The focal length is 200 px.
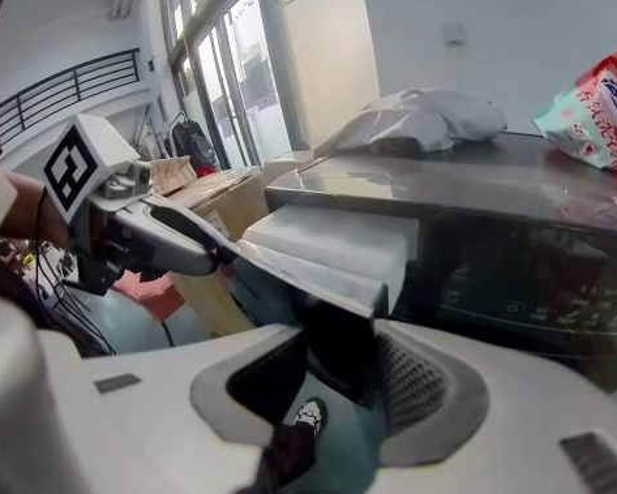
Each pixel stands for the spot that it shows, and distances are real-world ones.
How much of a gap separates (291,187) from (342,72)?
1412 millimetres

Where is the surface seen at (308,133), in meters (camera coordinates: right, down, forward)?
(-0.022, -0.982, 1.546)

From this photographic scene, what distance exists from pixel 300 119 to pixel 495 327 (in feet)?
6.02

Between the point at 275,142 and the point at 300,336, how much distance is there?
6.884 feet

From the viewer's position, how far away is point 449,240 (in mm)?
120

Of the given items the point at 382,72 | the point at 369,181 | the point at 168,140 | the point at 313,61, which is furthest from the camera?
the point at 168,140

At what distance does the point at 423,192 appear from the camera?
13.7cm

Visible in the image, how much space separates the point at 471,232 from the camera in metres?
0.11

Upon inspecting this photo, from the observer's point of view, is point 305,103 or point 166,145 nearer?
point 305,103

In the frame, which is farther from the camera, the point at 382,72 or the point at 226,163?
the point at 226,163

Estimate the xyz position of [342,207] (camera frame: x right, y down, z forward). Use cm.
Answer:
(2.9, -3.3, 16.3)

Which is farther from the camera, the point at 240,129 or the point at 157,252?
the point at 240,129

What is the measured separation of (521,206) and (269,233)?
203mm

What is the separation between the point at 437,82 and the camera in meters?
0.56

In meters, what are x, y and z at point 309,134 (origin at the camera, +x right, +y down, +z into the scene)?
(-0.010, -0.969, 1.545)

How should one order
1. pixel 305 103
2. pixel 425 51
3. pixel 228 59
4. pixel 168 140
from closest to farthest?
1. pixel 425 51
2. pixel 305 103
3. pixel 228 59
4. pixel 168 140

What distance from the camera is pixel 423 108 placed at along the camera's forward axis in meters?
0.21

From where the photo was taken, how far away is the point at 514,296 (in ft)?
0.33

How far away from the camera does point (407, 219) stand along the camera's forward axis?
0.14 m

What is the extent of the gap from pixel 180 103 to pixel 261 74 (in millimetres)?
2323

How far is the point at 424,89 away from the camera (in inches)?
8.55

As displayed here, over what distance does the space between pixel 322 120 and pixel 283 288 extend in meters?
1.64

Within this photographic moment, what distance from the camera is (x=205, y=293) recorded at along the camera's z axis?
2.349ft
